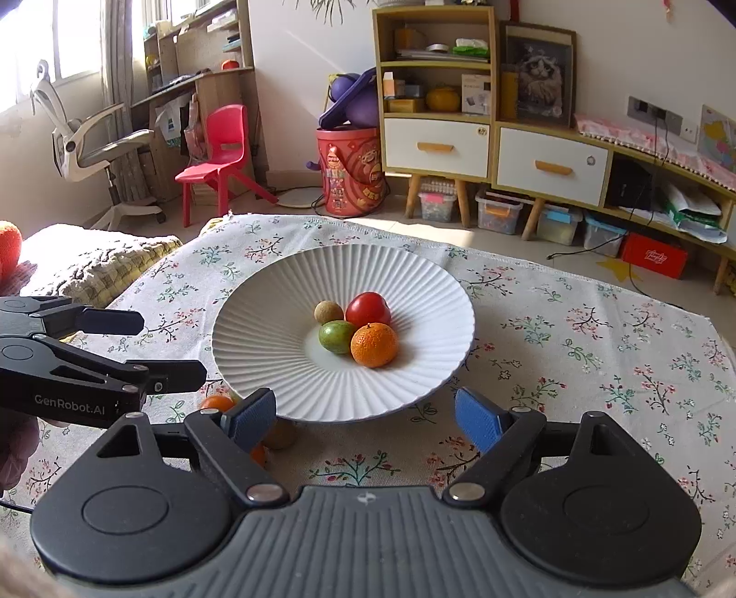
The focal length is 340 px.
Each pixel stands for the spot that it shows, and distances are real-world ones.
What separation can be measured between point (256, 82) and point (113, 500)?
1843mm

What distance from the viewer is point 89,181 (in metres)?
1.243

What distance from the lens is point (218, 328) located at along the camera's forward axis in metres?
0.258

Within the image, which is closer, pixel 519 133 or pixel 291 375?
pixel 291 375

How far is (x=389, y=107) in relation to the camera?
3.288 feet

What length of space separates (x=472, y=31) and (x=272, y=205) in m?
1.116

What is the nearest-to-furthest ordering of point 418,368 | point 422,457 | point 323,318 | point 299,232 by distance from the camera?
point 422,457, point 418,368, point 323,318, point 299,232

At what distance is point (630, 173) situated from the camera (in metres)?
0.783

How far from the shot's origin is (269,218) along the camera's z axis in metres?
0.470

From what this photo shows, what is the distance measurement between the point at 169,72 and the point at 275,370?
93.23 inches

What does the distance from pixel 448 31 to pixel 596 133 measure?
0.624 m

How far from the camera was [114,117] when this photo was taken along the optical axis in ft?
4.428

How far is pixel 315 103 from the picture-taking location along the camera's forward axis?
52.65 inches

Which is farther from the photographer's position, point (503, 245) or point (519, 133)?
point (503, 245)

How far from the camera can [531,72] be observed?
2.873ft

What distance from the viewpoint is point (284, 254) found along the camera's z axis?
0.419m

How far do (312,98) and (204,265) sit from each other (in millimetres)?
1296

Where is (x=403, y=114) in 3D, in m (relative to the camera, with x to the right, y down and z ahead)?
(0.123, -0.645, 0.979)

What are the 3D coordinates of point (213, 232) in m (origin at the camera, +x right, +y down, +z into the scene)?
(-0.224, -0.118, 0.459)

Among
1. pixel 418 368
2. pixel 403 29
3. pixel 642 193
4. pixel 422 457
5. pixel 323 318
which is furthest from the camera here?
pixel 403 29

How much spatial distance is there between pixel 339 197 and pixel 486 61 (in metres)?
0.741

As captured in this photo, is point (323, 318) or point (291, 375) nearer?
point (291, 375)

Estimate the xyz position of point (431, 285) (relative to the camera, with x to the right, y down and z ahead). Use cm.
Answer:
(5.8, -2.4, 29.8)
